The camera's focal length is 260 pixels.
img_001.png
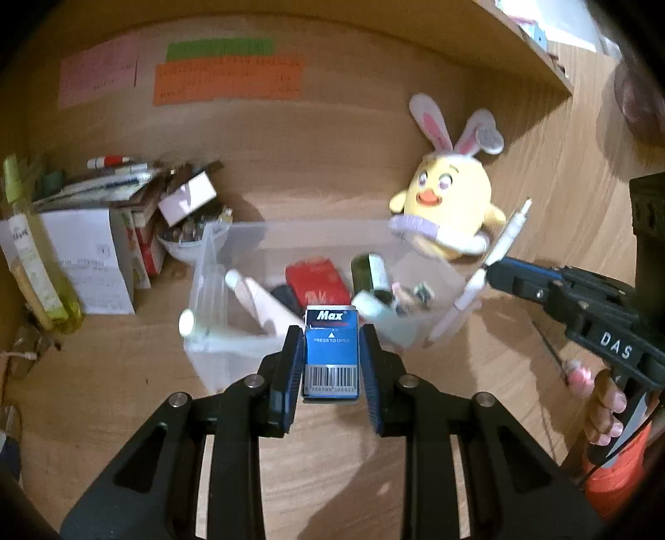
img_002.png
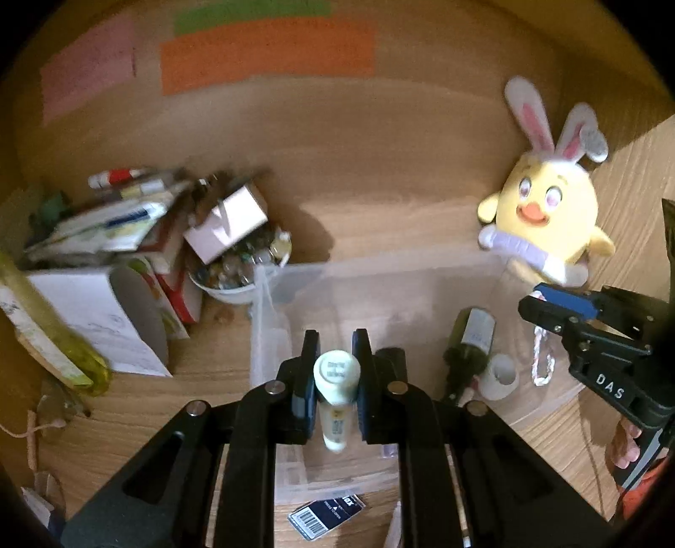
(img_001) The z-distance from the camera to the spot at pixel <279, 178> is 37 centimeters.
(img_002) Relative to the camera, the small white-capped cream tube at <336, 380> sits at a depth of 8 centimeters.
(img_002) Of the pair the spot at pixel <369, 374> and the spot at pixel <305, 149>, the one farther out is the spot at pixel <305, 149>.
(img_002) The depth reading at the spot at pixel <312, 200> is 29 centimeters.
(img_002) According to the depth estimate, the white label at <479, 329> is 19 centimeters from the camera.
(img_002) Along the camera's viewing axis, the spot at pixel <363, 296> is 23 centimeters out.
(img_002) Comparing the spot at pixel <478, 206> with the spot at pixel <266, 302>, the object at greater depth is the spot at pixel <478, 206>.
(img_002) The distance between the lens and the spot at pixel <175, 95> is 17 centimeters.
